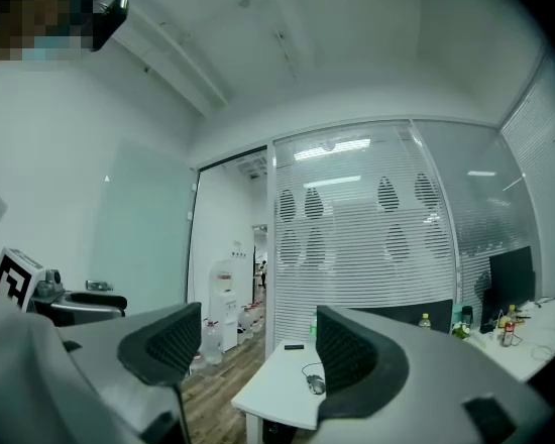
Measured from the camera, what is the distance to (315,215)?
1070 millimetres

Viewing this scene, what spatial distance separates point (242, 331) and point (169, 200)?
209.0cm

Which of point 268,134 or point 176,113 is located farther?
point 176,113

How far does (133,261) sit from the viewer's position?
878 mm

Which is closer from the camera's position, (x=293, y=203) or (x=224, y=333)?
(x=293, y=203)

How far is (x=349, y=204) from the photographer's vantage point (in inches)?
39.85

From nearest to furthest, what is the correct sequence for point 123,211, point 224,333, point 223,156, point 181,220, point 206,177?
1. point 123,211
2. point 181,220
3. point 223,156
4. point 224,333
5. point 206,177

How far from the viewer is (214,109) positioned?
179.2 centimetres

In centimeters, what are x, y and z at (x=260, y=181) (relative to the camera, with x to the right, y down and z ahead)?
(-36.7, -93.0, 338.1)

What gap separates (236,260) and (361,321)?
8.493ft

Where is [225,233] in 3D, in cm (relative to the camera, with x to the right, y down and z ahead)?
(-81.2, 18.0, 228.4)

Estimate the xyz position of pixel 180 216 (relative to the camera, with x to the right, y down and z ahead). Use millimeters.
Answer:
(-940, -62, 1300)

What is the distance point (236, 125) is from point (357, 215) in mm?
1513

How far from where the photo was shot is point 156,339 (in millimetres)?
40

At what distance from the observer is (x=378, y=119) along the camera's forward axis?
101.3 cm

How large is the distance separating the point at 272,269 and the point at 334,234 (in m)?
0.47

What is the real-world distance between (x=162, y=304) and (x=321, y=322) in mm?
1531

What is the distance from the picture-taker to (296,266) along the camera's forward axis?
1001mm

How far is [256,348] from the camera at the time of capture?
5.718 ft

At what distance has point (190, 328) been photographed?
6.4 centimetres

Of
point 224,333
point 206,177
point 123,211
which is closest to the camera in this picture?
point 123,211

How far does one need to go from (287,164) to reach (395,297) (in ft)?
3.94

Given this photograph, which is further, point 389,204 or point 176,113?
point 176,113
